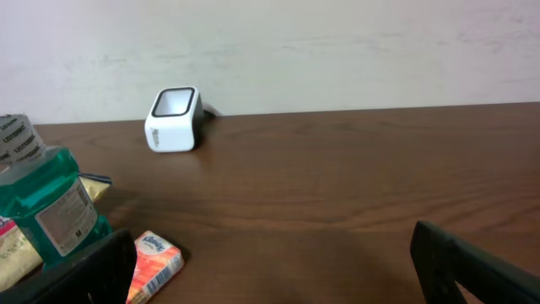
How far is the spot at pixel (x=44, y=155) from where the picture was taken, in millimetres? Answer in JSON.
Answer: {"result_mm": 243}
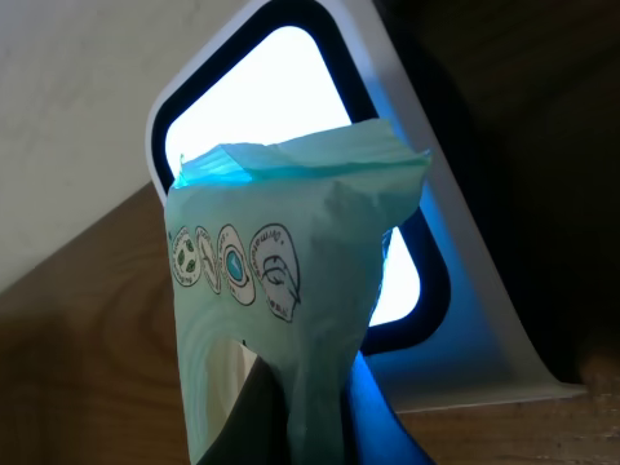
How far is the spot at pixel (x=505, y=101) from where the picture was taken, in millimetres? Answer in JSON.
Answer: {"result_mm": 151}
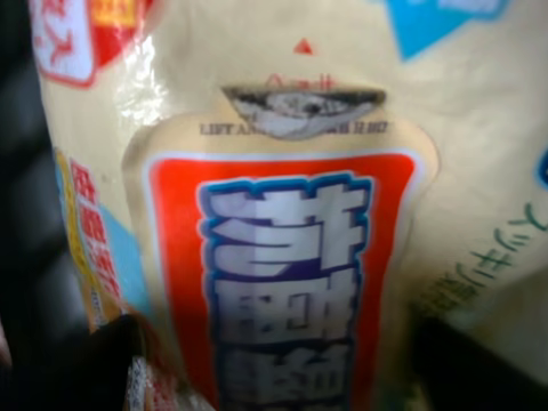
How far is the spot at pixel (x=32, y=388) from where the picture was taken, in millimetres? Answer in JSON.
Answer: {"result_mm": 61}
